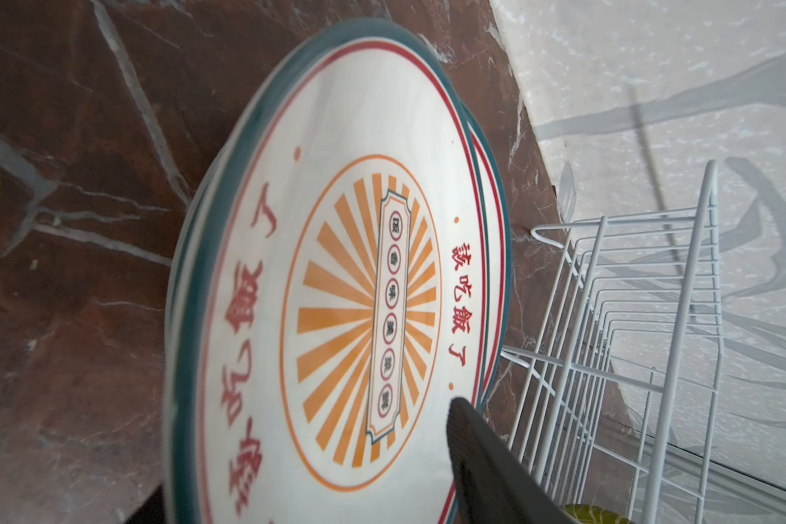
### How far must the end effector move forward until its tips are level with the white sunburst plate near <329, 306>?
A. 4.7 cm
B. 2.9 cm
A. 4.7 cm

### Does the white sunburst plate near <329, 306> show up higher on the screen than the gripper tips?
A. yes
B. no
A. yes

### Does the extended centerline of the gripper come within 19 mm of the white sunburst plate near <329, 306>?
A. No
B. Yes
B. Yes

